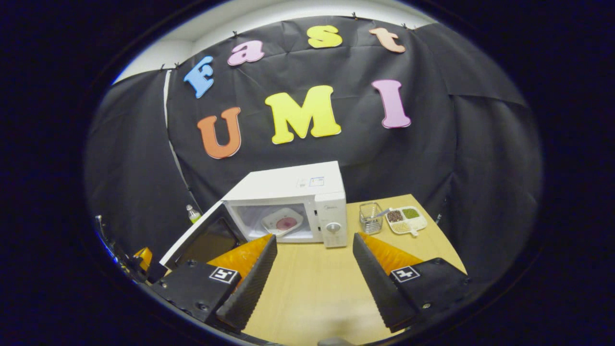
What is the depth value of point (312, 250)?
About 48.6 cm
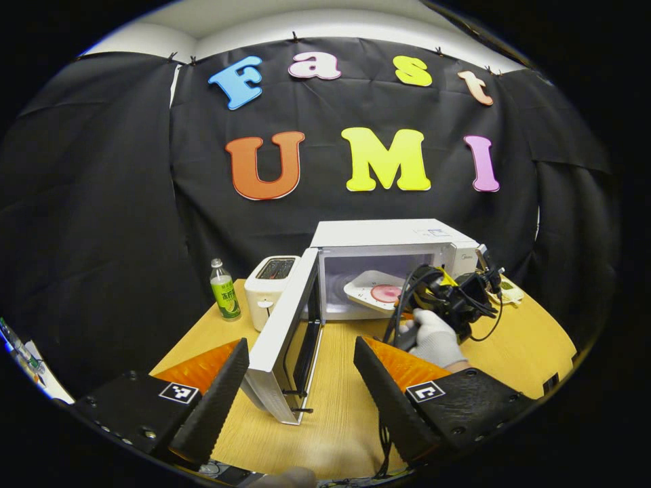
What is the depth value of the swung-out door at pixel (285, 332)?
About 20.1 cm
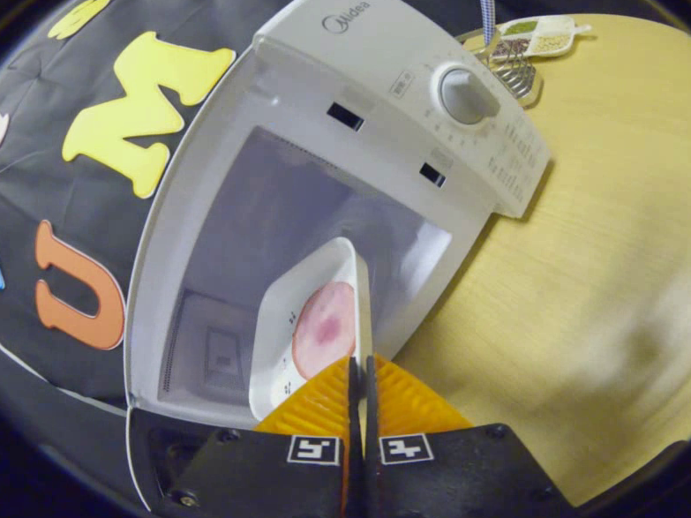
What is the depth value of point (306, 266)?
About 24.4 cm
